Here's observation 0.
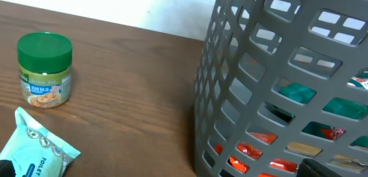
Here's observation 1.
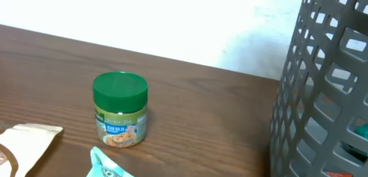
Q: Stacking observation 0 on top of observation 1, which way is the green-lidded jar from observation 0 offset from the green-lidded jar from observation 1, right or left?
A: Left
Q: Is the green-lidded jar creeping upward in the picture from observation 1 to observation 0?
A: Yes
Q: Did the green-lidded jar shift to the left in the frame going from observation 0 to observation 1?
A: No
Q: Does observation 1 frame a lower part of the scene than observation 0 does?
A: No
